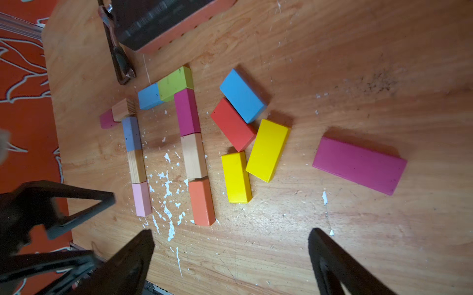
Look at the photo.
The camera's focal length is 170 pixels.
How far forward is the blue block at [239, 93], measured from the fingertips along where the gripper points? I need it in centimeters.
13.8 centimeters
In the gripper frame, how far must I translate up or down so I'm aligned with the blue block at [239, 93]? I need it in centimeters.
5.0 centimeters up
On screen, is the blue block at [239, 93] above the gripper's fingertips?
Yes
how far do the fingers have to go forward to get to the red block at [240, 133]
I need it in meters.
0.120 meters
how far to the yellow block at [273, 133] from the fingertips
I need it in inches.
4.4 inches
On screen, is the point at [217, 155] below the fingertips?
No
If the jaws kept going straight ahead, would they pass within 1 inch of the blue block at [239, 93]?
No
